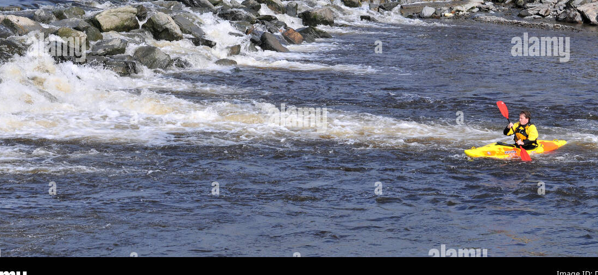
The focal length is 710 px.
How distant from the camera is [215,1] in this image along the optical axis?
94.0 ft

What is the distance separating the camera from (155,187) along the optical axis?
9.82 m

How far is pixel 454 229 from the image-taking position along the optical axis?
848 centimetres

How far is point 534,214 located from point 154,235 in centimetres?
479

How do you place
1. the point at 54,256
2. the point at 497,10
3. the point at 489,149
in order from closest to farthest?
the point at 54,256
the point at 489,149
the point at 497,10

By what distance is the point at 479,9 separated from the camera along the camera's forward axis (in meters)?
32.1

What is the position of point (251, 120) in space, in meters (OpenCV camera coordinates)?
(-0.93, -0.32, 13.74)

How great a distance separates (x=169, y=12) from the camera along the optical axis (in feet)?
81.7

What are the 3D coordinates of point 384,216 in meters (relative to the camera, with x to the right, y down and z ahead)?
(1.07, 0.99, 8.90)

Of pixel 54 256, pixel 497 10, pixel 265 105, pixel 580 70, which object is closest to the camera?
pixel 54 256

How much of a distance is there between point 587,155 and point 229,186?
6120 mm

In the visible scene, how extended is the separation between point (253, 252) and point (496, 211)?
3452 mm

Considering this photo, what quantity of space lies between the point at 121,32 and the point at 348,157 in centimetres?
1181

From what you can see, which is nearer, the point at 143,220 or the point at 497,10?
the point at 143,220

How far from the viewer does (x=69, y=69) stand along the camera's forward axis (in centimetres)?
1678

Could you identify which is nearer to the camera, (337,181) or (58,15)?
(337,181)

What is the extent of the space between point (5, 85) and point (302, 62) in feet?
28.7

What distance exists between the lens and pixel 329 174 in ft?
35.0

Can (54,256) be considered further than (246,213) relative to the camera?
No

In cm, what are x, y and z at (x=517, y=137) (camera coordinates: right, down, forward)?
(362, 0, 1170)

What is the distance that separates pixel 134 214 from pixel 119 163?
2316mm

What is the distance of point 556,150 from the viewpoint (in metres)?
12.1

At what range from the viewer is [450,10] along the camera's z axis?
103ft
